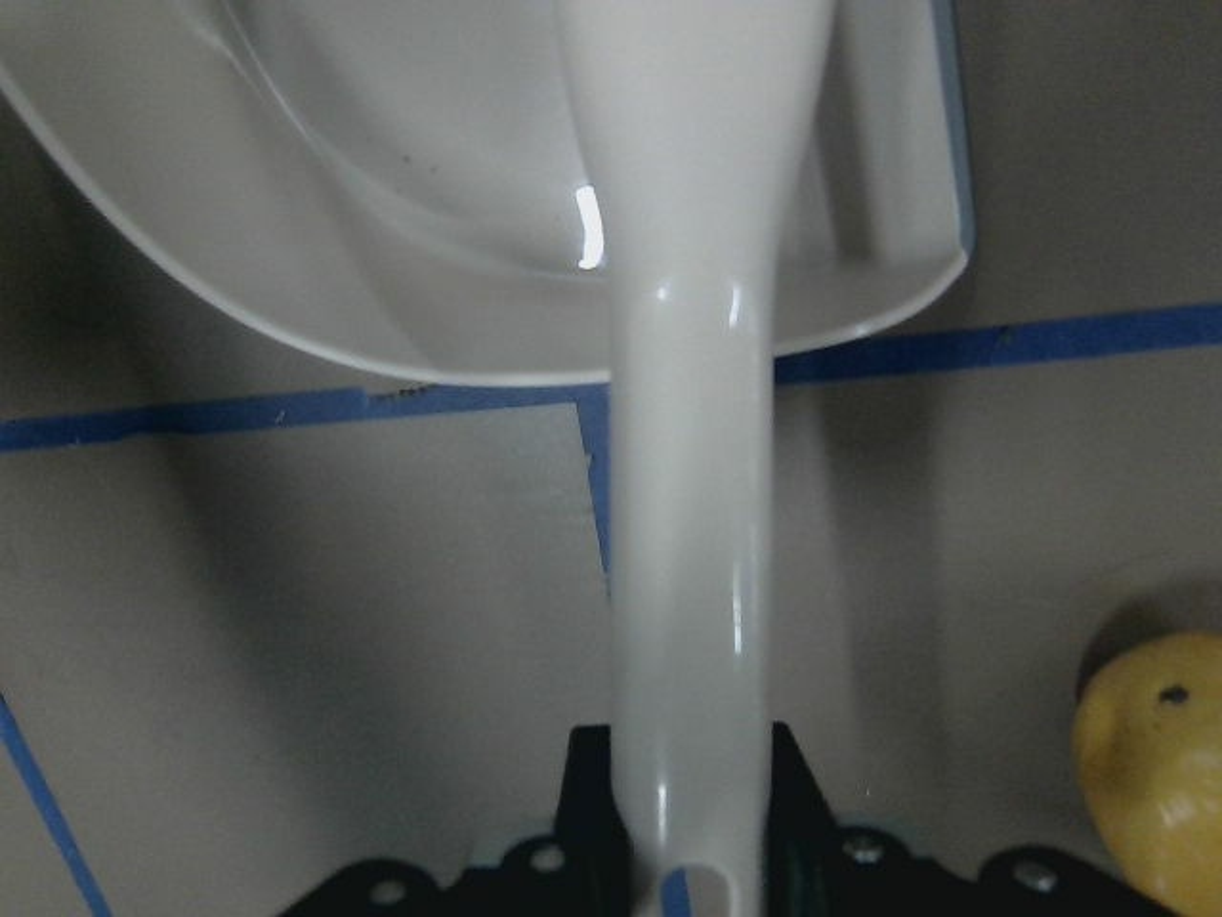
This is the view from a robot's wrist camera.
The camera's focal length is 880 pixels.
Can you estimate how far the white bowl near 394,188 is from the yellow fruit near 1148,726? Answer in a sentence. The white bowl near 394,188 lies at a distance from the yellow fruit near 1148,726 of about 20.2 cm.
